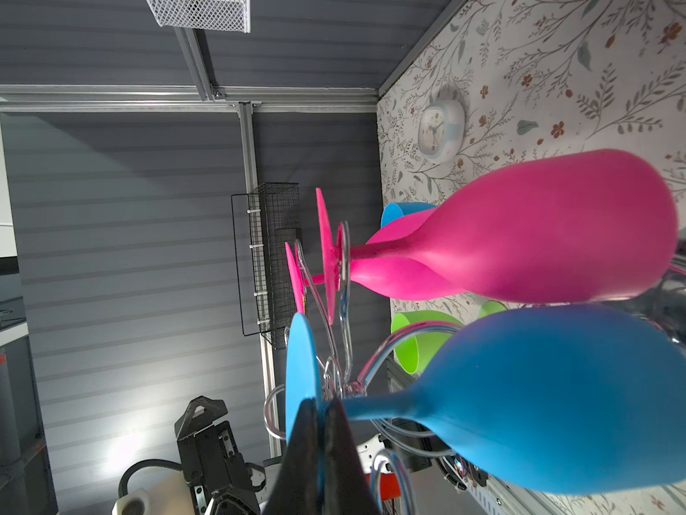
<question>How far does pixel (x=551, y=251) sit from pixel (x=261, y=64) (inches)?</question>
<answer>27.9</answer>
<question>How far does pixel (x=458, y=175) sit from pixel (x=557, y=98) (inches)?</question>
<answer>7.4</answer>
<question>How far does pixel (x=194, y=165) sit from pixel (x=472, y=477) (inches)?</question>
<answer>35.8</answer>
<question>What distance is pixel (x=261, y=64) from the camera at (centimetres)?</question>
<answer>64.4</answer>
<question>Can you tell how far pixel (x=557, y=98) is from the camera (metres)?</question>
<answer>0.361</answer>
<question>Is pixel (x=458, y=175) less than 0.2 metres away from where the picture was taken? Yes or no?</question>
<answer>no</answer>
